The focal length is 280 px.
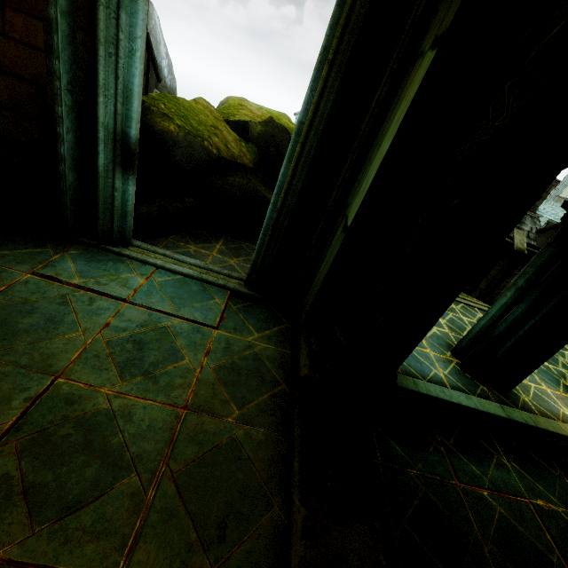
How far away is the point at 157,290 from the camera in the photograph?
368cm

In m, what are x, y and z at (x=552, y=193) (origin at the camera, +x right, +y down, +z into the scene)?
(30.60, -10.27, 32.38)

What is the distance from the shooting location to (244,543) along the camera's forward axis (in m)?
1.93

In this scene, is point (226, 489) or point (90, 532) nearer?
point (90, 532)

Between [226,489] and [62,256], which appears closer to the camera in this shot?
[226,489]

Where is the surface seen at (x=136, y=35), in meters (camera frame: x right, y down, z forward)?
(-1.51, -2.54, 2.90)

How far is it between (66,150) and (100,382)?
2690mm

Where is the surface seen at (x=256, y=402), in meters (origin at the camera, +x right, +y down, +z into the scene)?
(-0.27, 1.20, 2.88)

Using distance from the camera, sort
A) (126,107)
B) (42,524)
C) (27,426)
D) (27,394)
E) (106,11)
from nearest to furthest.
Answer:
1. (42,524)
2. (27,426)
3. (27,394)
4. (106,11)
5. (126,107)

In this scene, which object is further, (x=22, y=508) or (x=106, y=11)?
(x=106, y=11)

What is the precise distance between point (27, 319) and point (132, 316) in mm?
912

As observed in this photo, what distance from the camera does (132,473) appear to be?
2064 mm

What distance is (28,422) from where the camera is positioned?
2.11 meters

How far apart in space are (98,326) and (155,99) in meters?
5.35

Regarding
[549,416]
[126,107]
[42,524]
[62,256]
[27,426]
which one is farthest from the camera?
[549,416]

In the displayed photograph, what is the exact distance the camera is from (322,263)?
3461mm

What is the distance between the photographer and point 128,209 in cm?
387

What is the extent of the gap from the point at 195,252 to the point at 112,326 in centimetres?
298

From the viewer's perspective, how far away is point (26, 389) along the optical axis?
2.25 metres

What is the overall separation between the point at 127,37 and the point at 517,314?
662cm

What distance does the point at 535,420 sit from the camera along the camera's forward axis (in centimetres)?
483

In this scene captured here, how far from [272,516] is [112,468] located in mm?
1224

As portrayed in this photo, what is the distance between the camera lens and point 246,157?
7.76 m
